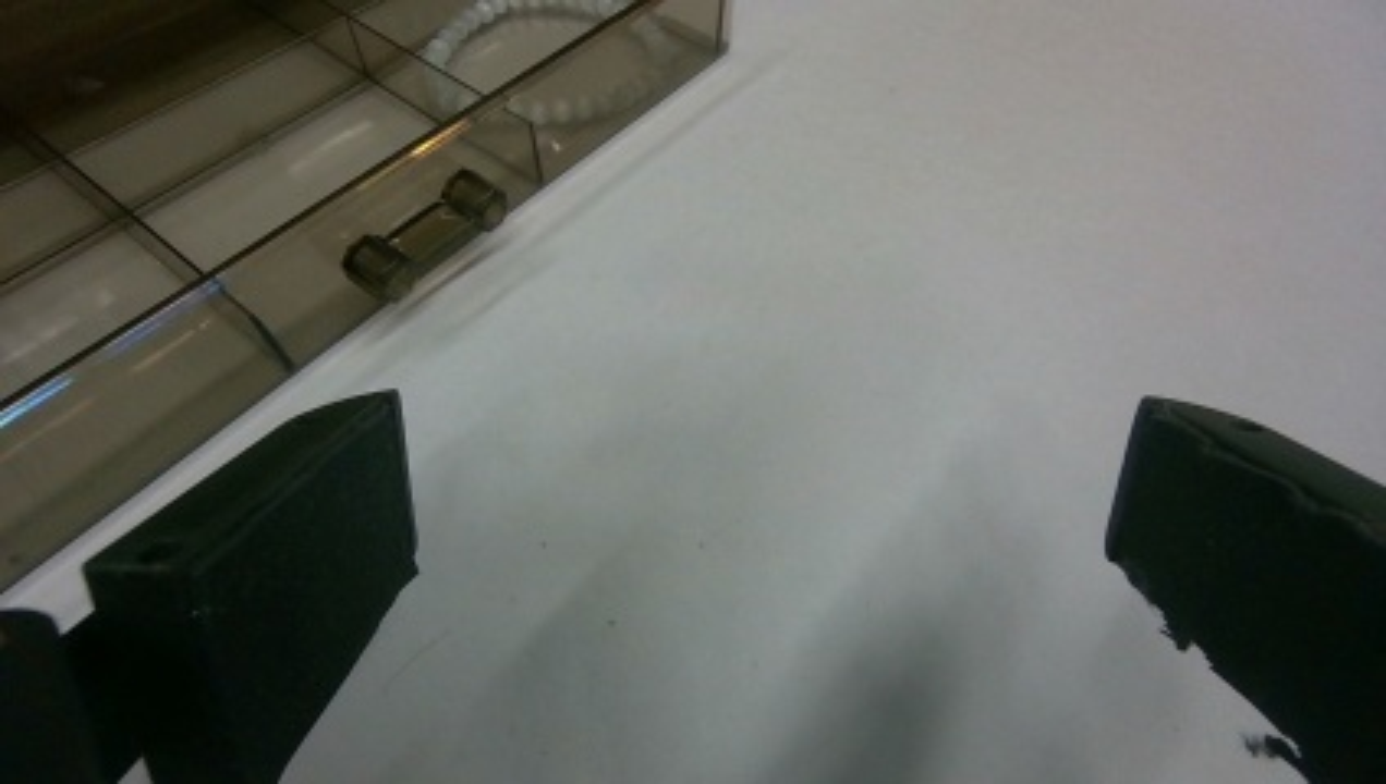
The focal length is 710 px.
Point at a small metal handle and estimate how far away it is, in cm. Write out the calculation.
Pixel: (390, 259)
Edges: (361, 282), (492, 184)
Apparent span = √((492 − 361)² + (282 − 184)²) = 164 px
Physical span ≈ 3.4 cm
Distance = focal length × physical span / apparent span = 710 × 3.4 / 164 = 14.7 cm
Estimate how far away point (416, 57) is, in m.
0.20
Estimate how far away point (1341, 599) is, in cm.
6.1
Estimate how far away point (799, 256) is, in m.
0.16
